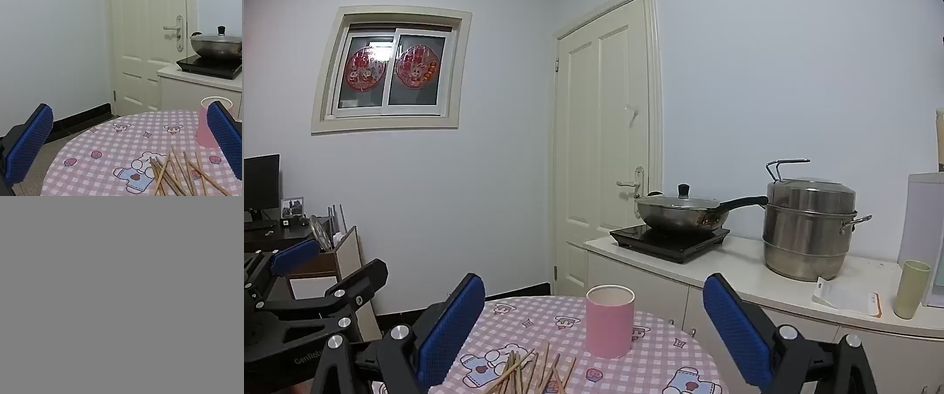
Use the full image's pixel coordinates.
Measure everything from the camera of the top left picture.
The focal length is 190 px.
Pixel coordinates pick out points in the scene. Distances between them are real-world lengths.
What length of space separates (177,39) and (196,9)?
0.25 m

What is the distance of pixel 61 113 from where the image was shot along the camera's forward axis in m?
1.78

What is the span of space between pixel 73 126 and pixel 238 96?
1572mm

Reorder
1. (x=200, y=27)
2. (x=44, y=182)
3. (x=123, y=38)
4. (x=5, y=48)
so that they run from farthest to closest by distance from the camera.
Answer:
1. (x=123, y=38)
2. (x=5, y=48)
3. (x=200, y=27)
4. (x=44, y=182)

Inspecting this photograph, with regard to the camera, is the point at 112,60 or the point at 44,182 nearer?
the point at 44,182

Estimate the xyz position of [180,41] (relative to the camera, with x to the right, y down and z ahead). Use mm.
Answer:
(405, -372, 1234)

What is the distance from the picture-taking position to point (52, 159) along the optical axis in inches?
56.57

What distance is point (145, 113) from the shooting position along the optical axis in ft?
2.09

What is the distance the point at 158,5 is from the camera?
1.27 m

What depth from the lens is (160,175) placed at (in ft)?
1.17

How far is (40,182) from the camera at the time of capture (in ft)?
3.90

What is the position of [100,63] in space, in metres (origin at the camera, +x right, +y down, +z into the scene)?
(-0.205, -0.337, 1.894)

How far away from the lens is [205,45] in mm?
754

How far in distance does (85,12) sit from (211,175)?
1.67 m

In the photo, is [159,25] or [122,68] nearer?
[159,25]

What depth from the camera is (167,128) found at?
1.779 feet

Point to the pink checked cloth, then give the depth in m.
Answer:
(98, 184), 0.359 m

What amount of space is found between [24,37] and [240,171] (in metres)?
1.61

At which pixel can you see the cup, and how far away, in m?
(203, 135), 0.433 m
